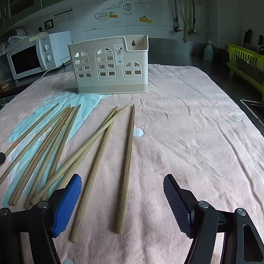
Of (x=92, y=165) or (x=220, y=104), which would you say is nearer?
(x=92, y=165)

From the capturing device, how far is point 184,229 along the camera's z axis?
0.07m

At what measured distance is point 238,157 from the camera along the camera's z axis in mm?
183

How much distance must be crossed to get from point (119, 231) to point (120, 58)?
32.2cm

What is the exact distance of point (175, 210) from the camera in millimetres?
84

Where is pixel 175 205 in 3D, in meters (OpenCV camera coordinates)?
(0.030, 0.049, 0.085)

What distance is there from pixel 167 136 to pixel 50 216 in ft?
0.65

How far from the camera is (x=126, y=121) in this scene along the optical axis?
0.26 metres

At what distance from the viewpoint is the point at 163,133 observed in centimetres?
23.4

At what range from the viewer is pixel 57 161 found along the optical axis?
0.19 metres

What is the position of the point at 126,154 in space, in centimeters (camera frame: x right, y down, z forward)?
(-0.7, 3.2, 20.1)

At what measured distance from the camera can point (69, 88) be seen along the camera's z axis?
1.379 feet

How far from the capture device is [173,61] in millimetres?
722

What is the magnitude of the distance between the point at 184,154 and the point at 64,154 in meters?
0.18

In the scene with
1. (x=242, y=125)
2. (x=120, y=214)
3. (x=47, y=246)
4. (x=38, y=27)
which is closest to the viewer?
(x=47, y=246)

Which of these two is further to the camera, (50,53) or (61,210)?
(50,53)

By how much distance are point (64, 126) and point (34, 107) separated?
179 mm
